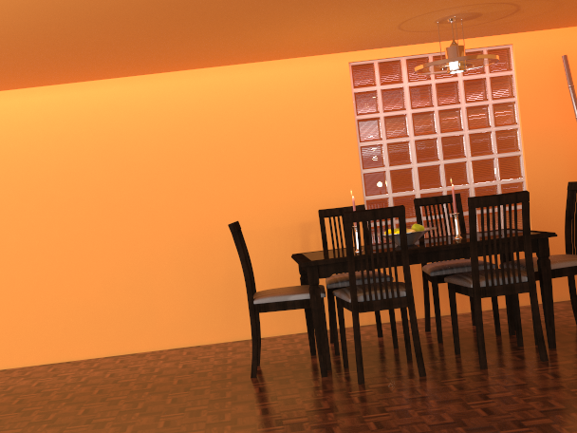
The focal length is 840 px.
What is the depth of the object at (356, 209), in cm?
433.7
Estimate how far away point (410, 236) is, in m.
4.40
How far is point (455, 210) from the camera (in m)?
4.42
